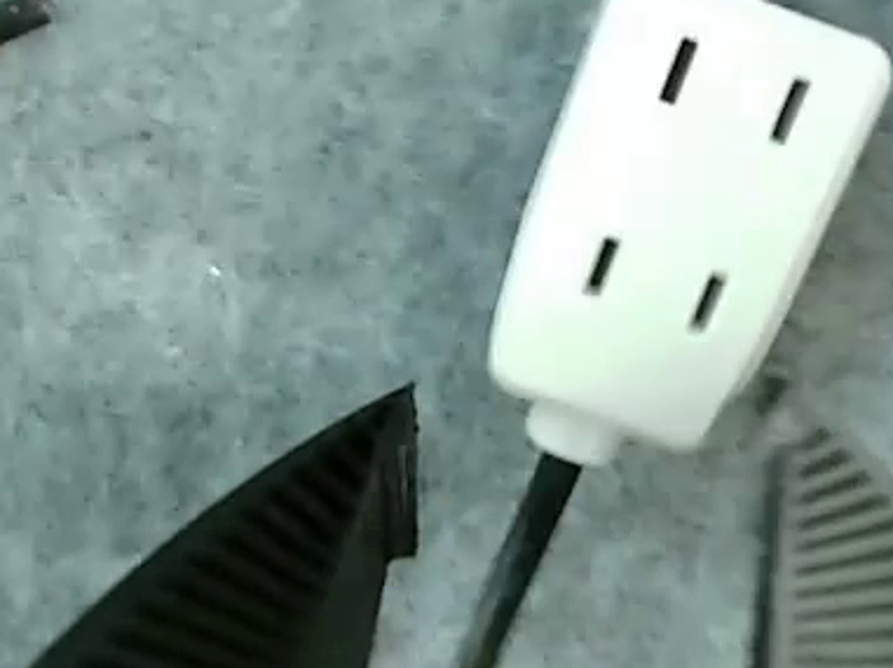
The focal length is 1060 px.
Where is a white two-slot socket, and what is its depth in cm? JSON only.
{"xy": [720, 113], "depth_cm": 10.7}
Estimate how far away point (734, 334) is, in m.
0.12
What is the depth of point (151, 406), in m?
0.15
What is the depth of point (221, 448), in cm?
15.2
